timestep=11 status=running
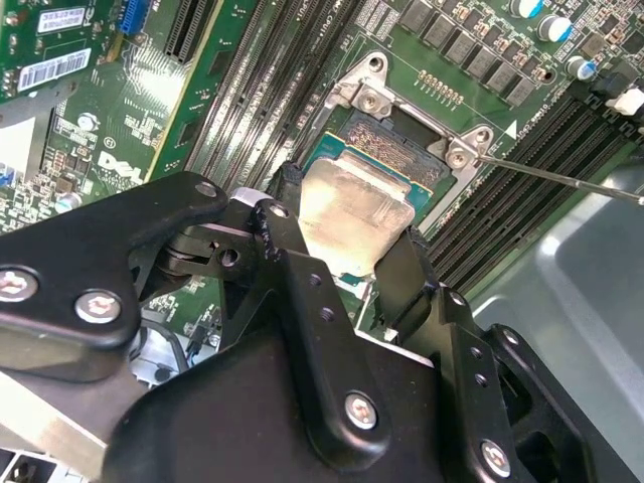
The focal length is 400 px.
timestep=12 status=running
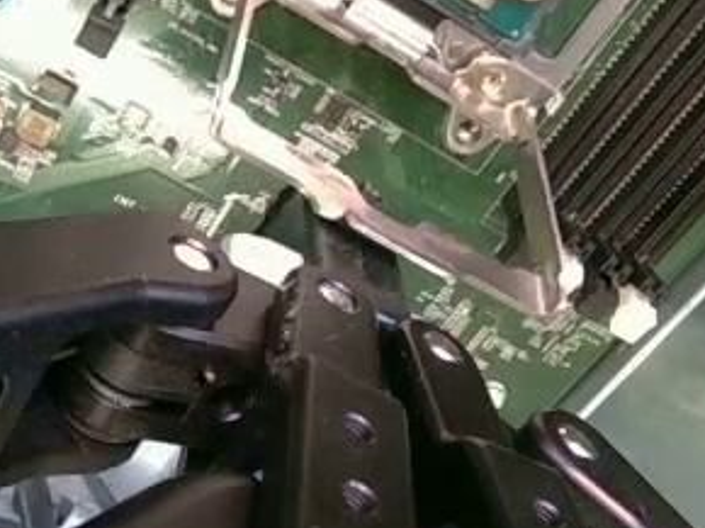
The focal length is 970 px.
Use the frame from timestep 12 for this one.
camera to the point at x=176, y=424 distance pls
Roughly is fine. approximately 11 centimeters
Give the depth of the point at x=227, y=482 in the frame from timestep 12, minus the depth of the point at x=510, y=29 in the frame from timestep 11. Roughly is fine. -6 centimeters
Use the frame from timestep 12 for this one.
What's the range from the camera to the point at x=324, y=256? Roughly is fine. approximately 14 centimeters
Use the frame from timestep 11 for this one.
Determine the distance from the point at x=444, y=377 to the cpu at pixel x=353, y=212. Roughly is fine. approximately 7 centimeters
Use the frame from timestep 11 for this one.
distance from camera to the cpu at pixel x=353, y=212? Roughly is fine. approximately 14 centimeters
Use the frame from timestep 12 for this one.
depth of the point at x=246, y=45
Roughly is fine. approximately 19 centimeters
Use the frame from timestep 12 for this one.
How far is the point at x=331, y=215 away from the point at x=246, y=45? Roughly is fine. approximately 5 centimeters
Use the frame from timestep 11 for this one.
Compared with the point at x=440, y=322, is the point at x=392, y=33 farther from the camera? yes
